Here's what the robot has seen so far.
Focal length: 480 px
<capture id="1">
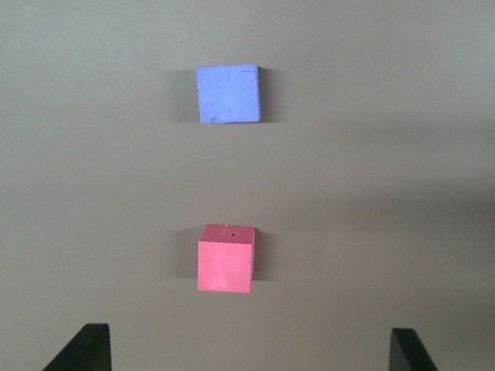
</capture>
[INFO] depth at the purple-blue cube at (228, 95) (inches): 19.4
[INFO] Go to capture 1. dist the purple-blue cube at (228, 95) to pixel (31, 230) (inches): 12.2
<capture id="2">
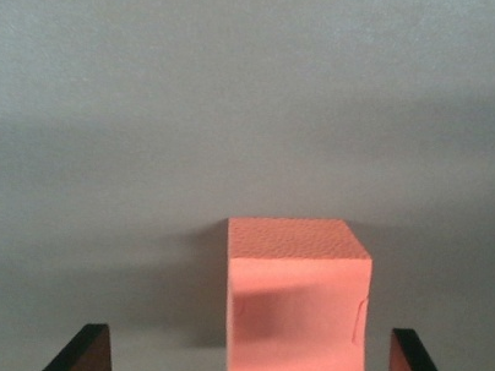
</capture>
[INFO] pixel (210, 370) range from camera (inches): 10.2
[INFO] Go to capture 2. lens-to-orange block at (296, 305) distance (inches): 7.5
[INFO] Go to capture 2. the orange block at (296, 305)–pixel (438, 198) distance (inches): 4.1
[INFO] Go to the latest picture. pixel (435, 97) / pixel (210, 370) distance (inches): 7.3
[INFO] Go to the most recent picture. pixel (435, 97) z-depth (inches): 9.0
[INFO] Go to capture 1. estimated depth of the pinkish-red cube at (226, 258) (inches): 21.0
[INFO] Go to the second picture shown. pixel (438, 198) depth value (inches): 9.5
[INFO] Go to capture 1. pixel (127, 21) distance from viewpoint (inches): 21.2
